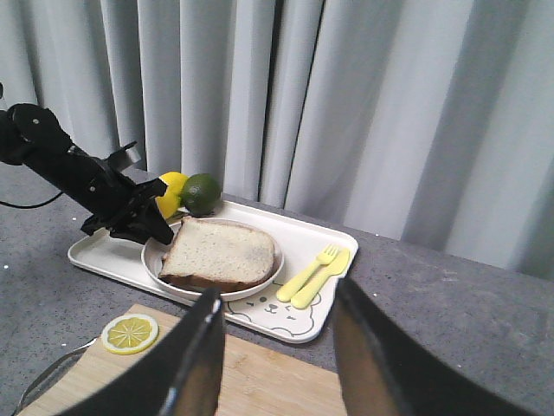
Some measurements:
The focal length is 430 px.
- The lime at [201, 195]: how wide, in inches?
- 2.5 inches
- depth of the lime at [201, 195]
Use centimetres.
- 70.7 centimetres
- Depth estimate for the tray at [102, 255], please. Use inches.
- 24.2 inches
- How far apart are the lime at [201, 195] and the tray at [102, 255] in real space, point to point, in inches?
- 7.0 inches
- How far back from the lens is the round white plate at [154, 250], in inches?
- 23.6 inches
